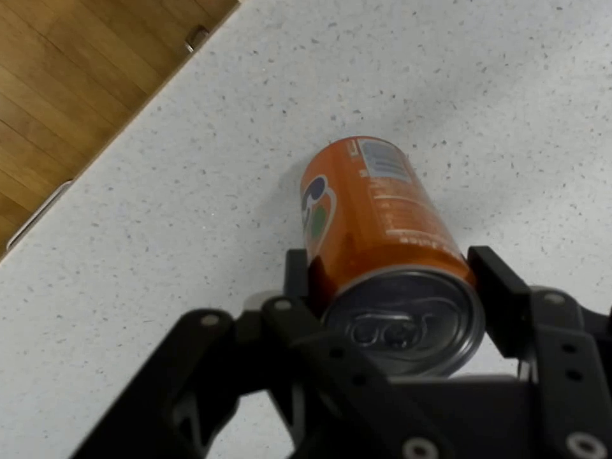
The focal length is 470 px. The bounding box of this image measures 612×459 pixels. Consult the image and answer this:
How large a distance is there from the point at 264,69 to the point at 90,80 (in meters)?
0.97

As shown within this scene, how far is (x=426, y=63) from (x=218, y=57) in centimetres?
10.1

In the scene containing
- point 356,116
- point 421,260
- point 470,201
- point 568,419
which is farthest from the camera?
point 470,201

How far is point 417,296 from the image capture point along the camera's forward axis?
5.62 inches

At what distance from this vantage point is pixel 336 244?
154mm

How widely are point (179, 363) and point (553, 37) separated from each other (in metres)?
0.23

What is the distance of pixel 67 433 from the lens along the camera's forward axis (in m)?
0.36

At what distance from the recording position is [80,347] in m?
0.32

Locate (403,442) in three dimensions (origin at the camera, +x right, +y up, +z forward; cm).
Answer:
(1.5, -3.2, 7.0)

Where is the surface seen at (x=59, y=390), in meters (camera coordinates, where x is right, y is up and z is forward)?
(-0.178, -0.116, 0.337)

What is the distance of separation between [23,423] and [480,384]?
1.243 ft

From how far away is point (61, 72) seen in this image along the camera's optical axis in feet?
3.36

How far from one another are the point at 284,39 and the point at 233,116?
0.149ft

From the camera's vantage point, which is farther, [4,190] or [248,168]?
[4,190]

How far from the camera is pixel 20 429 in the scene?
0.36m

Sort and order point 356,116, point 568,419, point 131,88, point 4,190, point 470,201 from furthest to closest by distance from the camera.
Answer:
1. point 4,190
2. point 131,88
3. point 470,201
4. point 356,116
5. point 568,419

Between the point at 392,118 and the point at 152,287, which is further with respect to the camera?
the point at 152,287

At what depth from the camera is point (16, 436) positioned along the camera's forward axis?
363 millimetres

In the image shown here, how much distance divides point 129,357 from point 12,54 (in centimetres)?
96.6

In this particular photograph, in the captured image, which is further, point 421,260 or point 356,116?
point 356,116

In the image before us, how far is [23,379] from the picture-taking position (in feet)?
1.08

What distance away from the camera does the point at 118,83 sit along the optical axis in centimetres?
104.5

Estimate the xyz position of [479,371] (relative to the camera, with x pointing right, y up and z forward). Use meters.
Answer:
(0.136, -0.111, 0.368)
